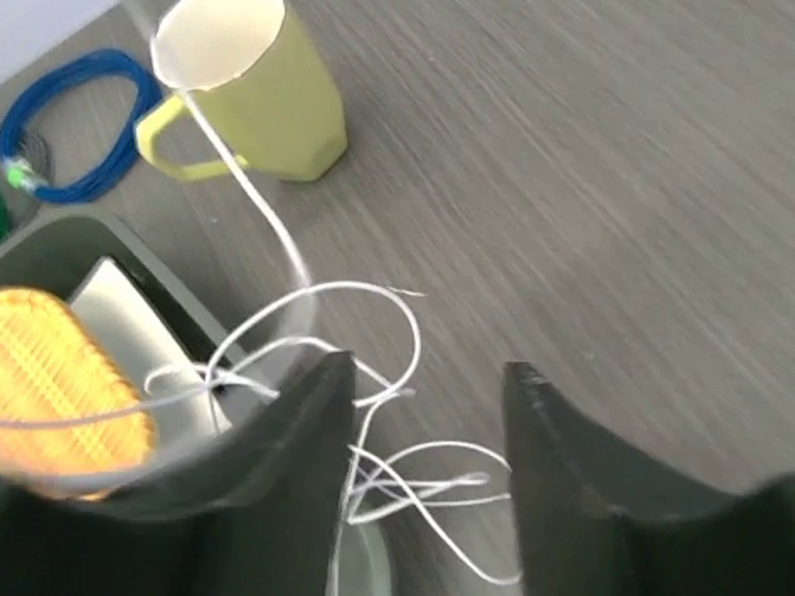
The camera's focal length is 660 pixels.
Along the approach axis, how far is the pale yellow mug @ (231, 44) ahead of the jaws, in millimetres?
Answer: 287
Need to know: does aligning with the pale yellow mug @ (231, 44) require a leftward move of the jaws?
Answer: Yes
